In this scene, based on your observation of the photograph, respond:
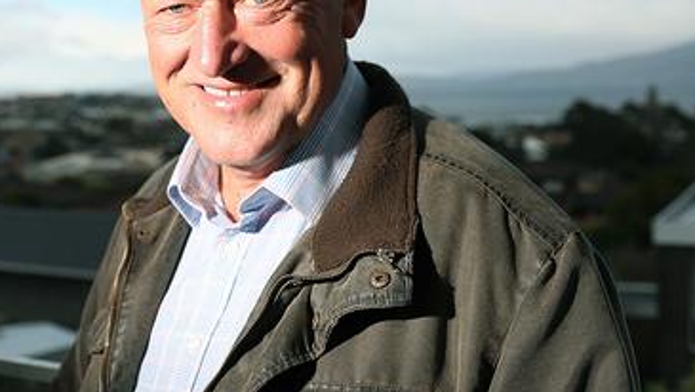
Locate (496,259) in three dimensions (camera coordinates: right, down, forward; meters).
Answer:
(0.14, 0.06, 1.00)

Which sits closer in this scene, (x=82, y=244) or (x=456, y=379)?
(x=456, y=379)

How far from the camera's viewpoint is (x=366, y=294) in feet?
3.43

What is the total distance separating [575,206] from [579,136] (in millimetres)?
4578

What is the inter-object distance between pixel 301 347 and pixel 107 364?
39cm

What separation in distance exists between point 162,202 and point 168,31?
0.33m

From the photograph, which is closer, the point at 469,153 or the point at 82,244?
the point at 469,153

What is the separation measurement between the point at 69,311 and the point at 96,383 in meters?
29.9

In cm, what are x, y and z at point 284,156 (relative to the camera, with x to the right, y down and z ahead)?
(-7, -5, 122)

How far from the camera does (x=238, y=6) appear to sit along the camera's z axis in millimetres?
1133

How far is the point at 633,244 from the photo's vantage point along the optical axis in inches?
1111

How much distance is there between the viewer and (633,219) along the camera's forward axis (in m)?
28.8

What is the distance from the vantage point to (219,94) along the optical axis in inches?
46.5

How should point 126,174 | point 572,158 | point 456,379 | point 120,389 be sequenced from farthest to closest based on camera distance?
point 572,158, point 126,174, point 120,389, point 456,379

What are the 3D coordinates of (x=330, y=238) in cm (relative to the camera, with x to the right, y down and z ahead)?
(-2, 5, 111)

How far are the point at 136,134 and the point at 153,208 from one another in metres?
20.3

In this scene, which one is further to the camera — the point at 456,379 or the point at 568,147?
the point at 568,147

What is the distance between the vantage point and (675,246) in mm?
26024

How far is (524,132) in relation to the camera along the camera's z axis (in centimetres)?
2581

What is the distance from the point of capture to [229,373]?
1151 millimetres

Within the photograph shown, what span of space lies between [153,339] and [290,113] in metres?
0.36

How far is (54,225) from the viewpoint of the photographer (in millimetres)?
30720

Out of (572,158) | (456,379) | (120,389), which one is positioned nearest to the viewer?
(456,379)
